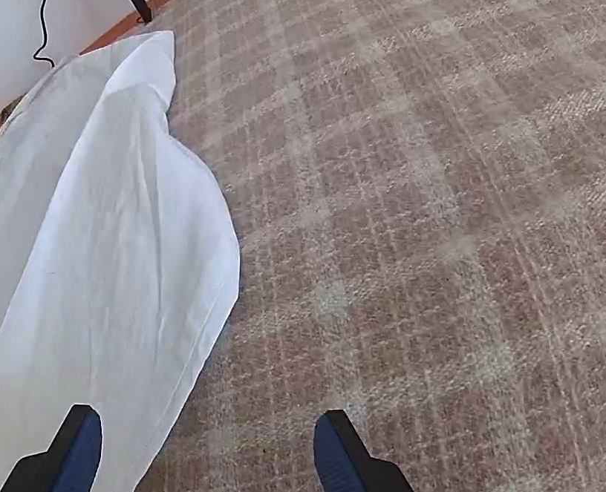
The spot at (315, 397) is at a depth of 5.5 inches.
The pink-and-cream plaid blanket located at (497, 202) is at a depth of 5.7 inches.
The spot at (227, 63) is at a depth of 10.5 inches.
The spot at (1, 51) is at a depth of 18.2 inches.
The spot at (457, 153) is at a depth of 6.3 inches.
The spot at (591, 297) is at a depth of 4.5 inches.
